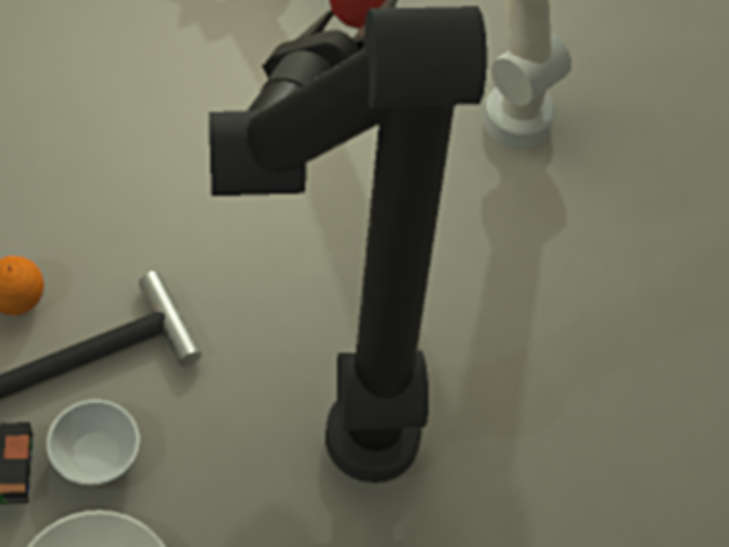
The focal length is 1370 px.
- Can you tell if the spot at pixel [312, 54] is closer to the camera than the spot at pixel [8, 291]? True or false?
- True.
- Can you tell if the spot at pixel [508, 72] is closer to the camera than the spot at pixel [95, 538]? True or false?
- False.
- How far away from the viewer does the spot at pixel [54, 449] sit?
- Estimated at 1.4 m.
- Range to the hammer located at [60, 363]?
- Roughly 1.4 m.
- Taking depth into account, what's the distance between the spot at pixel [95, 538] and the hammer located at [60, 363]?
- Straight line: 0.2 m.
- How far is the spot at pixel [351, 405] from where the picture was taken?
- Approximately 1.3 m.
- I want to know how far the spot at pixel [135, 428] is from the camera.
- It's about 1.4 m away.
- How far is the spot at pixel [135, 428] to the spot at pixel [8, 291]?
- It comes to 0.2 m.
